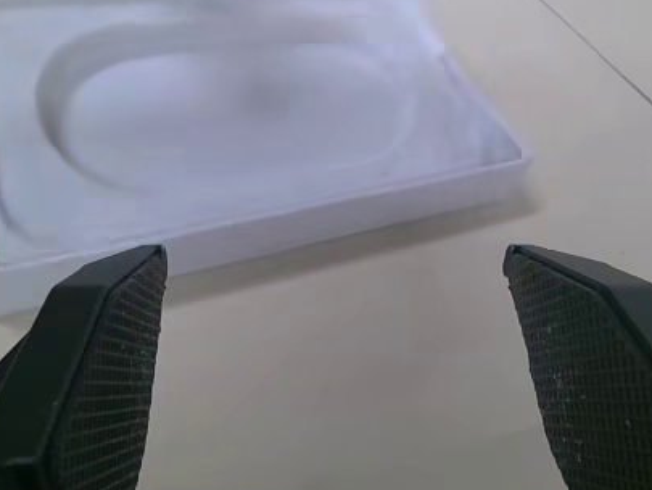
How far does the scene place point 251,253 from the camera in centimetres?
20.0

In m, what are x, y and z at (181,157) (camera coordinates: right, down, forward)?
(-0.050, -0.030, 0.216)

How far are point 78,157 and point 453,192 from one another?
0.425 ft

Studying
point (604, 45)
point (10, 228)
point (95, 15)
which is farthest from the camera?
point (604, 45)

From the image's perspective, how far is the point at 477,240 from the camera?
22.7 centimetres

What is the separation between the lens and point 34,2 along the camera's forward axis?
0.726 ft

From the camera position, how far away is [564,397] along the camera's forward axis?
8.6 cm

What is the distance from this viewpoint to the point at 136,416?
0.266ft

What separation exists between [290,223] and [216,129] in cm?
5.3

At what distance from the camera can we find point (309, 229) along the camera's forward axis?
207mm

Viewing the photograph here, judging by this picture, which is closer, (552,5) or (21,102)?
(21,102)

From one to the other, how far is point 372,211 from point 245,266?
0.048 metres

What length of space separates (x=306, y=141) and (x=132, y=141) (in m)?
0.064

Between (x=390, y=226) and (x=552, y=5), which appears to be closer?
(x=390, y=226)

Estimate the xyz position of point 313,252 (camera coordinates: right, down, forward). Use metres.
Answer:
(-0.005, 0.002, 0.208)

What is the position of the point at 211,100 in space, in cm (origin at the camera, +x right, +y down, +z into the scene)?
(-4.3, -5.4, 23.5)

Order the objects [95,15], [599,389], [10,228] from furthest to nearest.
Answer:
[95,15], [10,228], [599,389]

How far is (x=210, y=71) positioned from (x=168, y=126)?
0.034 meters

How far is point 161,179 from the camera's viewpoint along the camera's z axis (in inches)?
8.13

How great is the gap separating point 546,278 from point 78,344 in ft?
0.207

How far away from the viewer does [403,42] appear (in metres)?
0.280

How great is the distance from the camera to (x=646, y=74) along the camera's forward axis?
32.5 cm

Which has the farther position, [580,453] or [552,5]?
[552,5]
